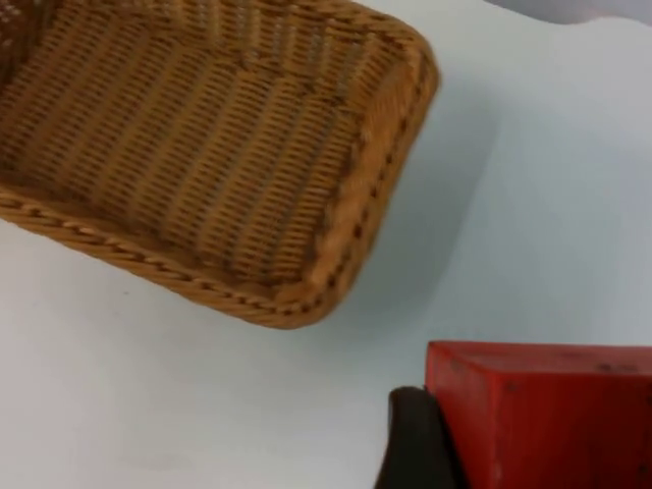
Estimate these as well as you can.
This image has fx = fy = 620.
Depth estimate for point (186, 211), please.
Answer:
37.8 cm
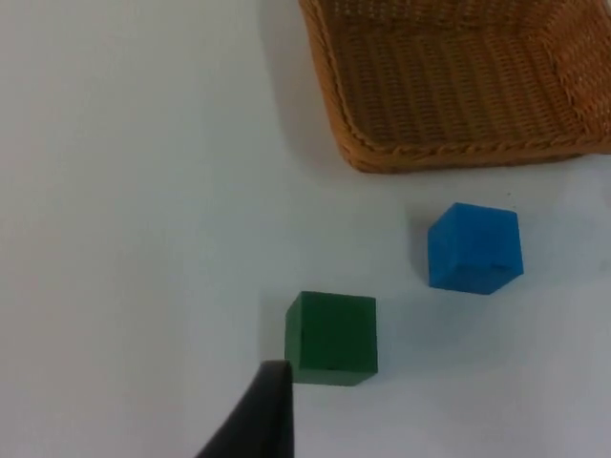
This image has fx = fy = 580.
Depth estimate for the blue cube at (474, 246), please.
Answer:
41.1 cm
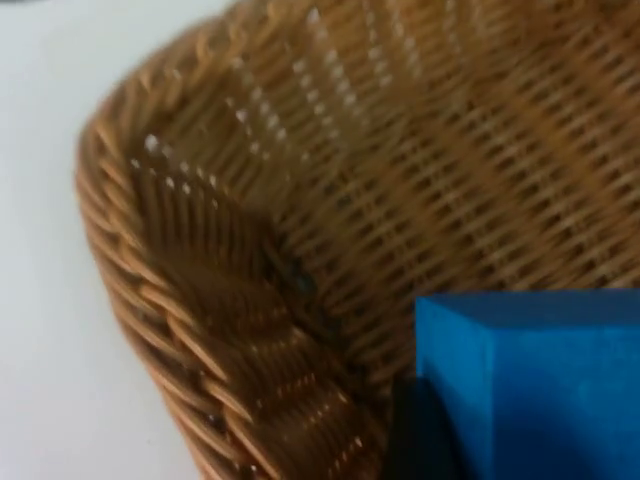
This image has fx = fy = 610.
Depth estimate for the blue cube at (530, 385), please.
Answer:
8.3 cm
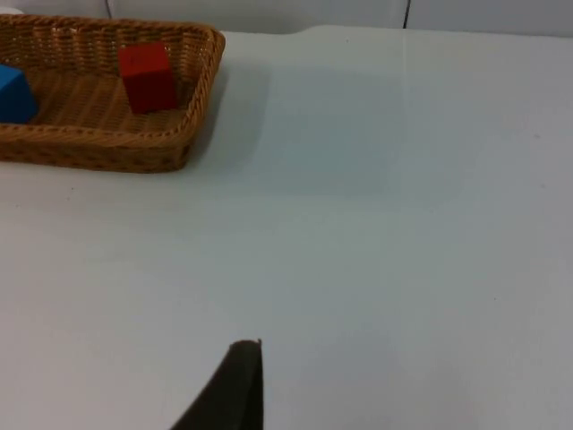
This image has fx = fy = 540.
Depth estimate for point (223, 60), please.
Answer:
67.1 cm
